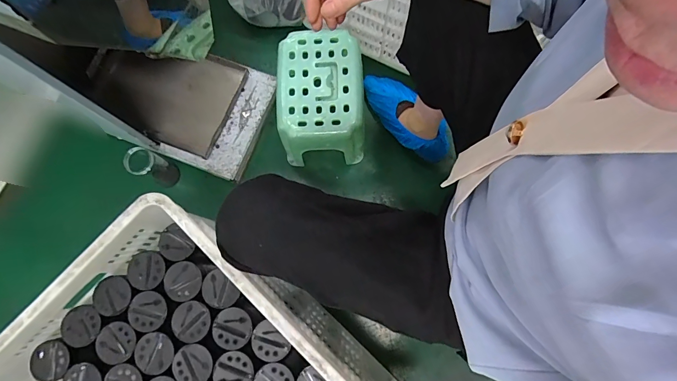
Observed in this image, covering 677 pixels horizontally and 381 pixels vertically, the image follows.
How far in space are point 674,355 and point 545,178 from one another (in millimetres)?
125

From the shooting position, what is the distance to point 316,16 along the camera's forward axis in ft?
1.342

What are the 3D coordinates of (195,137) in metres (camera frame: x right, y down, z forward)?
(-0.350, -0.129, 0.863)

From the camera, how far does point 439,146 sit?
832mm

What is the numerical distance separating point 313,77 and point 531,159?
1.862 ft

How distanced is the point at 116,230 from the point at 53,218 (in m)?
0.616

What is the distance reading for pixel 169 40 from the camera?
794mm

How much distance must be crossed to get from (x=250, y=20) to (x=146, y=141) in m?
0.400

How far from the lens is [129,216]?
521 millimetres

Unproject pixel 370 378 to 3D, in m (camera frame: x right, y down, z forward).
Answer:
(0.057, 0.338, 0.637)

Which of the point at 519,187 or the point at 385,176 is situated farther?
the point at 385,176

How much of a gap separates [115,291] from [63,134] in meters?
0.506

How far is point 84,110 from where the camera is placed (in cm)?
63.3

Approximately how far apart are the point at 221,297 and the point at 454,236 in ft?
1.188

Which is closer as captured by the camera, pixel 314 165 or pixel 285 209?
pixel 285 209

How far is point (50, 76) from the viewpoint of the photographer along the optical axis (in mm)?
538

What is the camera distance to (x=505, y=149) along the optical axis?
329mm

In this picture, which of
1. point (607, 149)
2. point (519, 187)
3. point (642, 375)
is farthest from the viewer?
point (519, 187)

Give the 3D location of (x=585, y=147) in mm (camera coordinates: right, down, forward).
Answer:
(153, -27, 218)

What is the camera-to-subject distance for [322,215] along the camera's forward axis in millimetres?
413

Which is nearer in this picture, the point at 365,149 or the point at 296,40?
the point at 296,40

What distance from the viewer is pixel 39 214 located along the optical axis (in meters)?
0.926

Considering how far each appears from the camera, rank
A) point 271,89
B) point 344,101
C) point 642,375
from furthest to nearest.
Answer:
1. point 271,89
2. point 344,101
3. point 642,375
